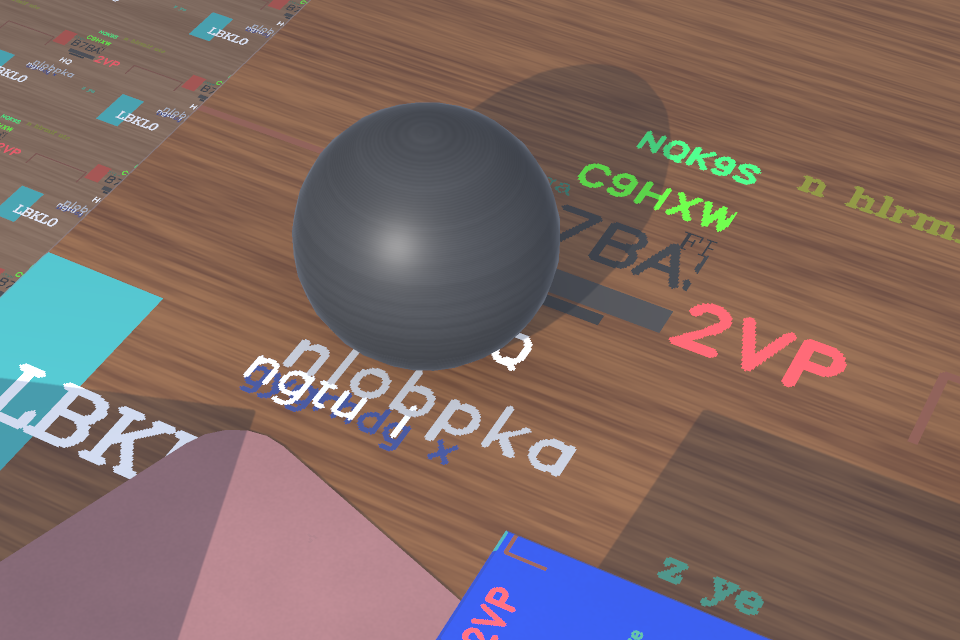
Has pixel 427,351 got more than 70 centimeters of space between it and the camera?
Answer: no
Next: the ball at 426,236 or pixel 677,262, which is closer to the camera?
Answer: the ball at 426,236
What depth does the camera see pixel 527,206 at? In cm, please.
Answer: 36 centimeters
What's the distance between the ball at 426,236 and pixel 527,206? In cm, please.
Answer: 2 centimeters
